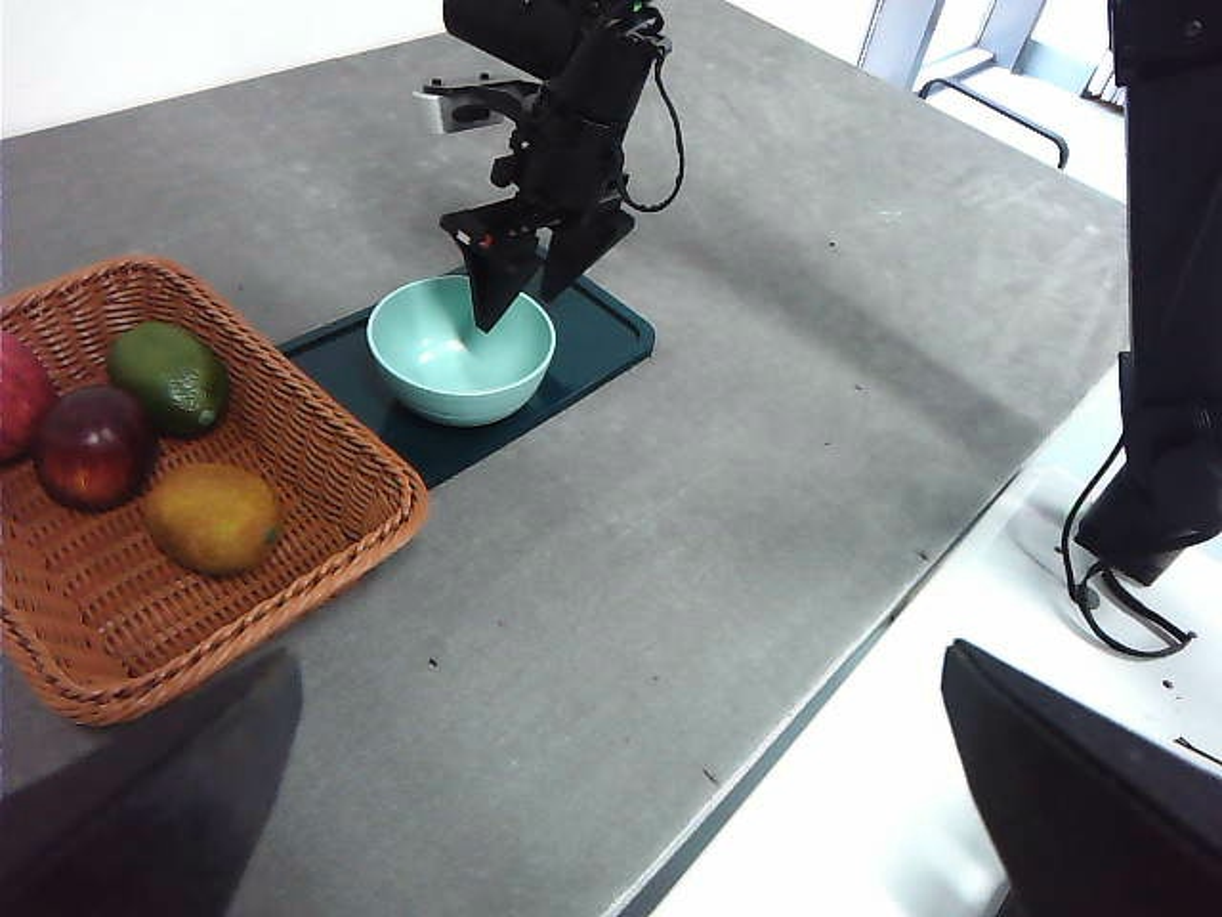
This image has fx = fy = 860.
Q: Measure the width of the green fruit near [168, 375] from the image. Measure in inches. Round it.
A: 2 inches
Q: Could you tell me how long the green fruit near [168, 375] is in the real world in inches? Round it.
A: 3 inches
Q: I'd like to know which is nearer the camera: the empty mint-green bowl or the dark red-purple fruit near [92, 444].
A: The dark red-purple fruit
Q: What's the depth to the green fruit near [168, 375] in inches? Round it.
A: 20 inches
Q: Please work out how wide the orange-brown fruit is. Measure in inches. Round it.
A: 3 inches
